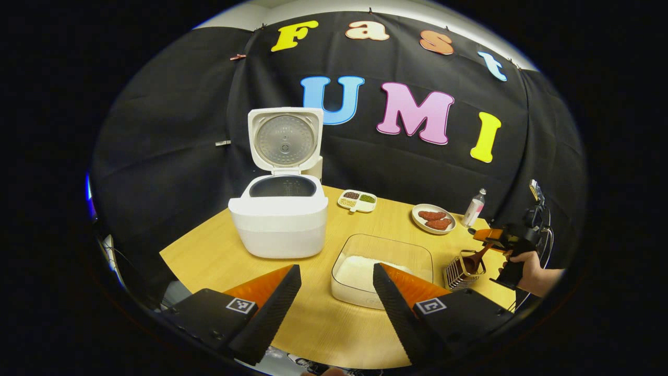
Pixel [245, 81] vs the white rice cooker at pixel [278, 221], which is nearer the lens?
white rice cooker at pixel [278, 221]
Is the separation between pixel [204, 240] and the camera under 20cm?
nope
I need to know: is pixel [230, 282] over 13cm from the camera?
yep
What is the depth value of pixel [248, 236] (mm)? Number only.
328
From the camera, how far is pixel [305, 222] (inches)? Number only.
13.0
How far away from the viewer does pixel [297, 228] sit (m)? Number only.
0.334
